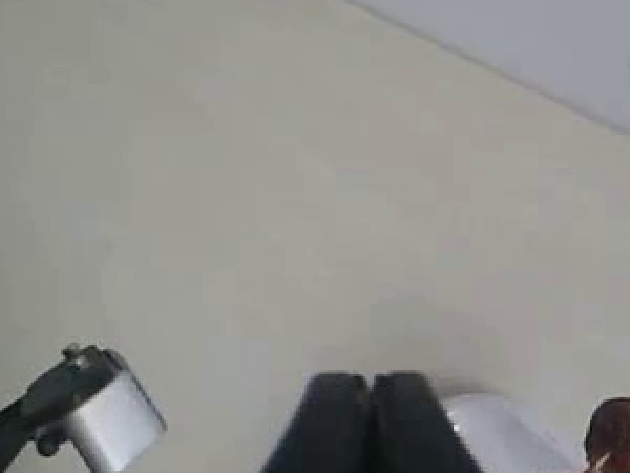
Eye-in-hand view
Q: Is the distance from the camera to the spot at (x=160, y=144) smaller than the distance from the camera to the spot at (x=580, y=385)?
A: No
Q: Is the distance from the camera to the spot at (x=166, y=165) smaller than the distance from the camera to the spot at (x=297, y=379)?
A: No
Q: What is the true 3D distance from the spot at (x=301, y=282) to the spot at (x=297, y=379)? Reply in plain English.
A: The straight-line distance between the spot at (x=301, y=282) and the spot at (x=297, y=379) is 56 mm.
